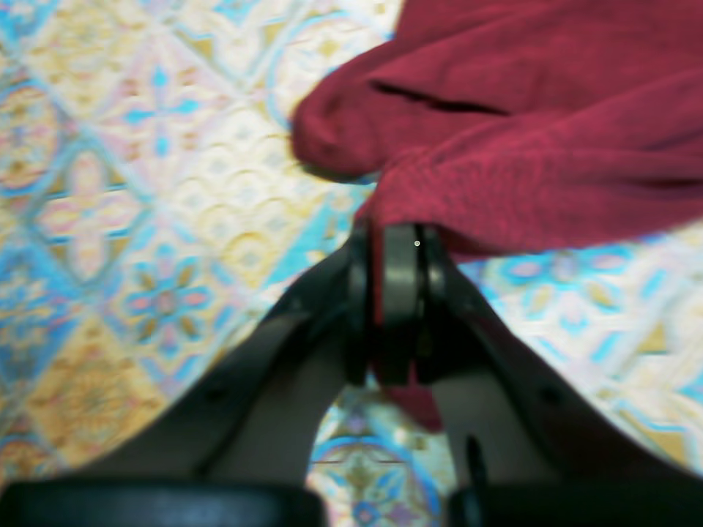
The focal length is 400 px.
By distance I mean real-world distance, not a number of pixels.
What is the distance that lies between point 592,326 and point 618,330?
0.042 feet

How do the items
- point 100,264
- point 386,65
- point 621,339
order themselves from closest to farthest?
point 621,339, point 386,65, point 100,264

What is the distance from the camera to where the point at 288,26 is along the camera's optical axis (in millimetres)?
263

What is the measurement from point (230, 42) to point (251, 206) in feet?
0.377

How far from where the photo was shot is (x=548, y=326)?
0.200 meters

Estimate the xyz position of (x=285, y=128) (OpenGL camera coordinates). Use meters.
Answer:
(-0.041, 0.085, -0.256)

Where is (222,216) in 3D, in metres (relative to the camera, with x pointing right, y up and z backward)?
(-0.081, 0.030, -0.265)

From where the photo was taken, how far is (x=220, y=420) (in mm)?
60

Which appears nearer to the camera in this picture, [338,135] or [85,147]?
[338,135]

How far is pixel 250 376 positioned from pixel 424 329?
4.5cm

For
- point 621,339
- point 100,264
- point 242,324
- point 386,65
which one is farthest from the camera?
point 100,264

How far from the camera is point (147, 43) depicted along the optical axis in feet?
0.978

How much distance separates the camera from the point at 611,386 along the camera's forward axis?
7.42 inches

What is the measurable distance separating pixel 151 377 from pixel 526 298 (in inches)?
9.37

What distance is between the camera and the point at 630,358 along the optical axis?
0.187 m

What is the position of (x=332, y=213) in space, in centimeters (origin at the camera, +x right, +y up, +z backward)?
(-1.1, 3.0, -24.2)

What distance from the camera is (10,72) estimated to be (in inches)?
13.59

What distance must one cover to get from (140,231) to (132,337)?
0.232 ft

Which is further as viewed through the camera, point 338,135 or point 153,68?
point 153,68

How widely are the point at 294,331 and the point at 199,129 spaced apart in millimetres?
240

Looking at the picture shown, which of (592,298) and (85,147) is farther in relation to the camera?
(85,147)

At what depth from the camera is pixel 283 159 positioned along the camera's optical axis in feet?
0.837

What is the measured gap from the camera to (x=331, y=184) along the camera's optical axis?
0.244 m
